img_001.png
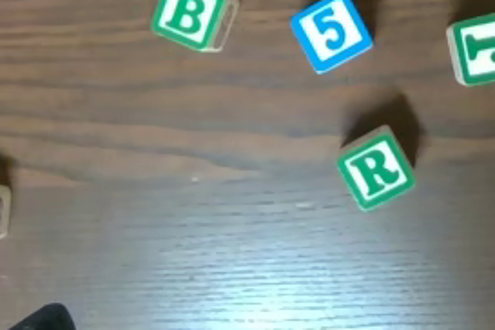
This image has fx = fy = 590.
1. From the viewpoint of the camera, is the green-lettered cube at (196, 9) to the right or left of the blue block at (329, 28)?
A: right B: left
B
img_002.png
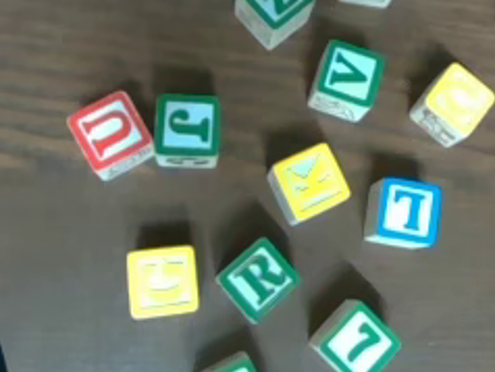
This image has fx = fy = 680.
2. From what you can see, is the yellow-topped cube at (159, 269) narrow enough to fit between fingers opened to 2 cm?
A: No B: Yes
A
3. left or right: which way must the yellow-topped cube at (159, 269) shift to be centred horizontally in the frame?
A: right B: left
A
